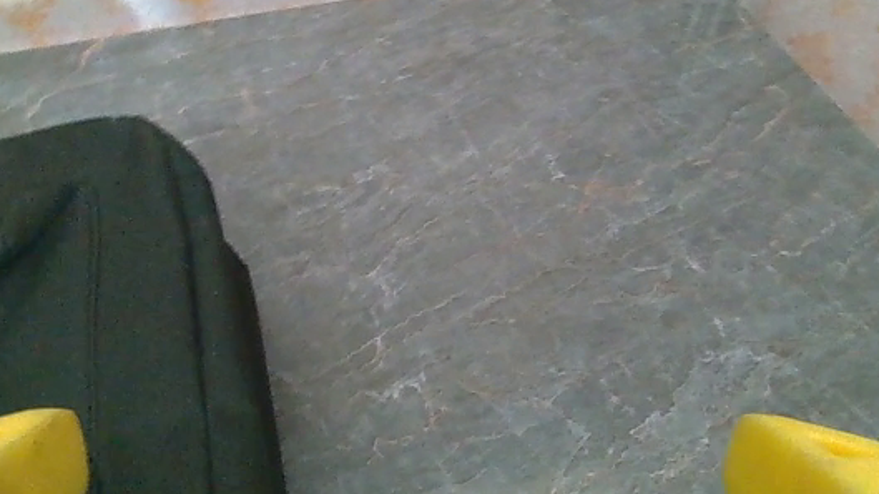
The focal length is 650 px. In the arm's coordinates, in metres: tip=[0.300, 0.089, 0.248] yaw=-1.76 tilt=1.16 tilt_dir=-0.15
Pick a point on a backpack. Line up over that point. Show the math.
Backpack: at (35, 306)
Where the gripper would land: below the picture
Offset right in the picture ≈ -0.172 m
Offset up in the picture ≈ 0.113 m
Picture right, in the arm's axes = (cos(yaw), sin(yaw)) = (cos(-1.76), sin(-1.76)) = (-0.188, -0.982)
Picture up, in the arm's axes = (-sin(yaw), cos(yaw)) = (0.982, -0.188)
Move = offset right × picture right + offset up × picture up = -0.172 × (-0.188, -0.982) + 0.113 × (0.982, -0.188) = (0.143, 0.148) m
New position = tip + move = (0.300, 0.089) + (0.143, 0.148) = (0.443, 0.237) m
Distance to move = √(0.143² + 0.148²) = 0.206 m
Lined up before the move (within 0.02 m)? 0.206 ≥ 0.02, so no
